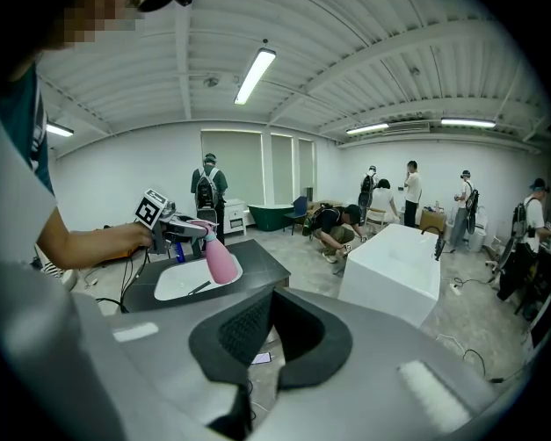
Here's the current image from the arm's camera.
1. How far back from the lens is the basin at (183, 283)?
61 centimetres
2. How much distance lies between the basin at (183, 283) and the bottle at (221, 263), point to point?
49 centimetres
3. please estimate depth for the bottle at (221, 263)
36 centimetres
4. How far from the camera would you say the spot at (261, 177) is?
386 centimetres
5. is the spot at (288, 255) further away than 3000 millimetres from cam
no
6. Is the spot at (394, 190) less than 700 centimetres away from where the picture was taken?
yes
